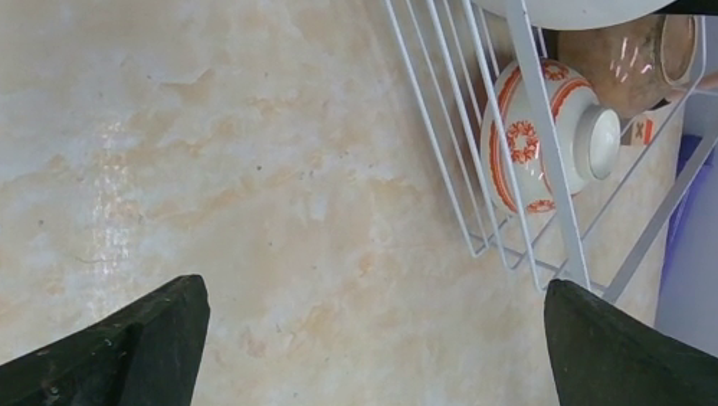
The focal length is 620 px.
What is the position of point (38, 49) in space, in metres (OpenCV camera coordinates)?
(-0.126, -0.060, 0.246)

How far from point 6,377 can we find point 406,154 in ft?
1.080

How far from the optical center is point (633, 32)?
432mm

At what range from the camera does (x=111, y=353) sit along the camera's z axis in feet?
0.322

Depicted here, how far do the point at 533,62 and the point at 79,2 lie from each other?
0.648ft

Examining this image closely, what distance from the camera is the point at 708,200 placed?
2.531 feet

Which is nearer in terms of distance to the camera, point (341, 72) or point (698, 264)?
point (341, 72)

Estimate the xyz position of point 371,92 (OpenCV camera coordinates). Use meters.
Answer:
(0.008, -0.066, 0.374)

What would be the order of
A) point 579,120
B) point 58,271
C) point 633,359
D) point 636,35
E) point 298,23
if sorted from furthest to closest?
point 636,35 → point 579,120 → point 298,23 → point 58,271 → point 633,359

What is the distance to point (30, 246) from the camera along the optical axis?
0.254 meters

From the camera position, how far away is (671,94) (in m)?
0.478

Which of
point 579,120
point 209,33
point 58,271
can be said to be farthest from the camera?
point 579,120

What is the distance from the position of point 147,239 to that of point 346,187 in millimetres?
124

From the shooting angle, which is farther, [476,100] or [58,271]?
[476,100]

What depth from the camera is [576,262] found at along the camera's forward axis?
1.124 feet

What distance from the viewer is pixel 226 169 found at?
1.025ft

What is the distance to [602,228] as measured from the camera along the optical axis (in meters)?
0.619

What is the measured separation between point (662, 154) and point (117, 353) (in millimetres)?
718

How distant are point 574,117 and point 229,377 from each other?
0.262m

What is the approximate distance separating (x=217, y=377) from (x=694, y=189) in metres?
0.689

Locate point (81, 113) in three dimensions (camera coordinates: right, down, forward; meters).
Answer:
(-0.115, -0.037, 0.260)

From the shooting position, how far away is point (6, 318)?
0.251m

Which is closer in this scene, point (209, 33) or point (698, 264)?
point (209, 33)
